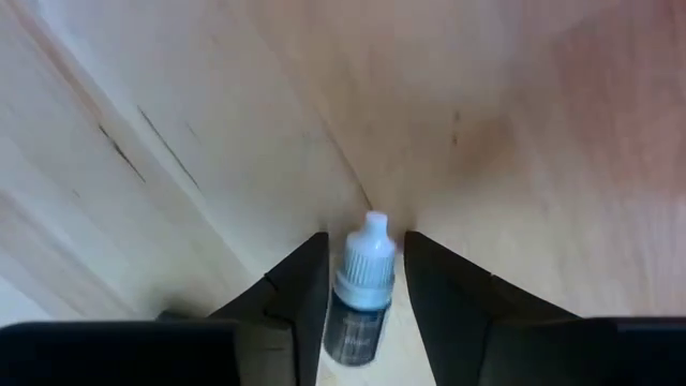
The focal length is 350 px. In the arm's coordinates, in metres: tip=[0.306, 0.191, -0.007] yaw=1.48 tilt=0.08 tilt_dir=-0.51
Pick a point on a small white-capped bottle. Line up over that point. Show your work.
Small white-capped bottle: pixel (359, 290)
Going straight down, the gripper lands at: (375, 250)
Error right in the picture ≈ -0.005 m
Error up in the picture ≈ -0.007 m
Picture right, in the arm's axes = (cos(yaw), sin(yaw)) = (cos(1.48), sin(1.48)) = (0.091, 0.996)
Picture up, in the arm's axes = (-sin(yaw), cos(yaw)) = (-0.996, 0.091)
Move = error right × picture right + error up × picture up = -0.005 × (0.091, 0.996) + (-0.007) × (-0.996, 0.091) = (0.007, -0.006) m
Goal = tip + move = (0.306, 0.191) + (0.007, -0.006) = (0.313, 0.185) m
Distance to move = √(0.007² + (-0.006)²) = 0.009 m
Lined up to begin with (within 0.02 m)? 0.009 < 0.02, so yes
